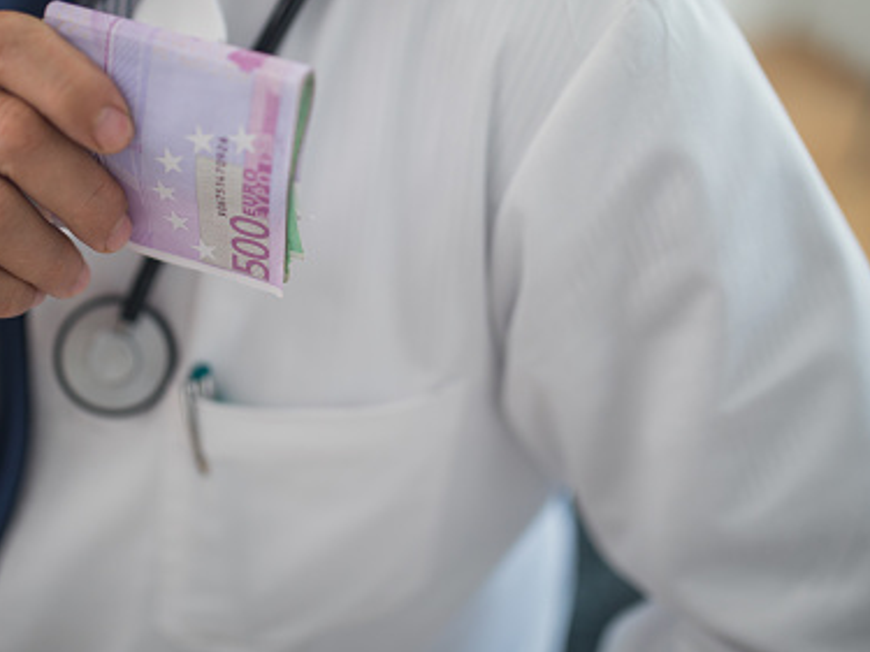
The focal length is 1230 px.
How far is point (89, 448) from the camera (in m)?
0.546
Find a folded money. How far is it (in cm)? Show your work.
Pixel: (203, 145)
Endpoints: (128, 19), (281, 293)
Size in the image = sqrt((281 - 128)^2 + (293 - 19)^2) = 314 px
True size: about 9.6 cm
Distance = focal length * true size / size in the image = 1230 * 9.6 / 314 = 37.6 cm
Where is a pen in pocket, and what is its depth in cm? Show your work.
Pixel: (191, 409)
Endpoints: (200, 365), (200, 474)
Size in the image = 474 - 365 = 109 px
True size: about 4.5 cm
Distance = focal length * true size / size in the image = 1230 * 4.5 / 109 = 50.8 cm
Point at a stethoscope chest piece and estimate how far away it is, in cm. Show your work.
Pixel: (114, 358)
Endpoints: (56, 342), (170, 374)
Size in the image = sqrt((170 - 56)^2 + (374 - 342)^2) = 118 px
True size: about 5.0 cm
Distance = focal length * true size / size in the image = 1230 * 5.0 / 118 = 52.1 cm
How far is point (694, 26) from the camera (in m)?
0.464
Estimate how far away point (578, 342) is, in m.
0.492
